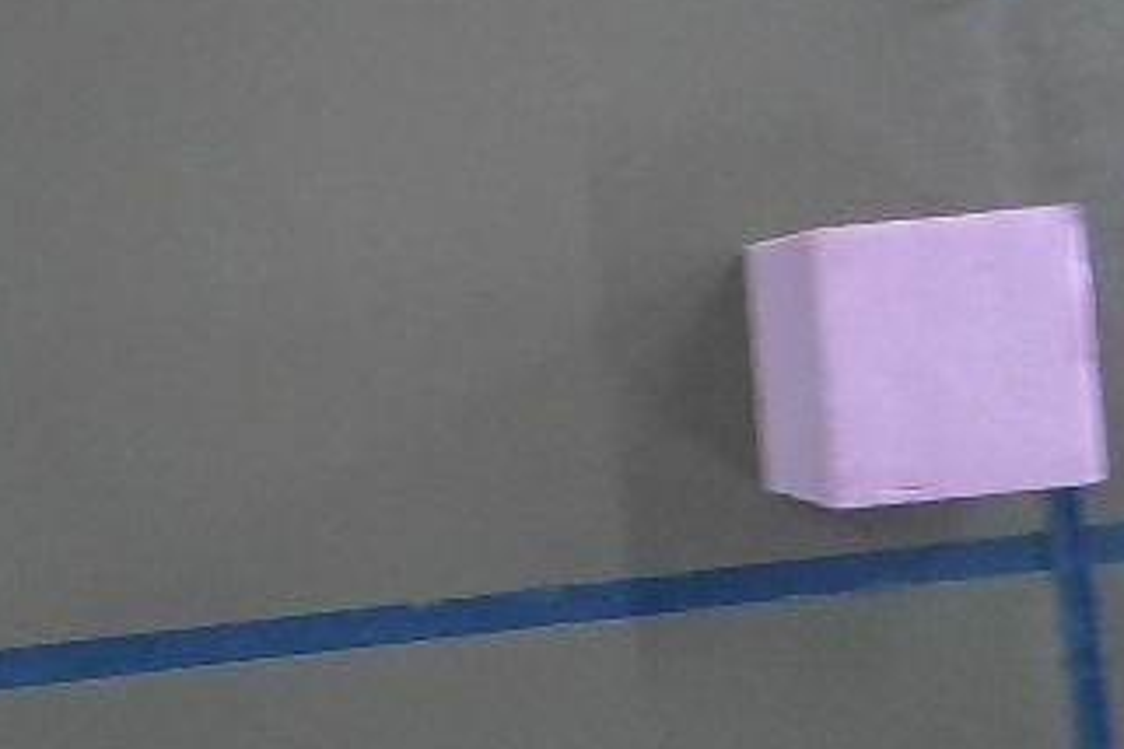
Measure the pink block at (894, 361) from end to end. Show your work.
Actual span ≈ 7.5 cm
Edge pixels: (758, 375), (1092, 343)
Apparent span = √((1092 - 758)² + (375 - 343)²) = 336 px
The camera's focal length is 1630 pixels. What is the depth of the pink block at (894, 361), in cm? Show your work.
Depth = focal length · actual span / apparent span = 1630 · 7.5 / 336 = 36.4 cm
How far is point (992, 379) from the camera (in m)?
0.36
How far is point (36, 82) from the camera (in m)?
0.42
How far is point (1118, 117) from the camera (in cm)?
42.4
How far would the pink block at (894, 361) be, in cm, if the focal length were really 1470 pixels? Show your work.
Depth = focal length · actual span / apparent span = 1470 · 7.5 / 336 = 32.8 cm
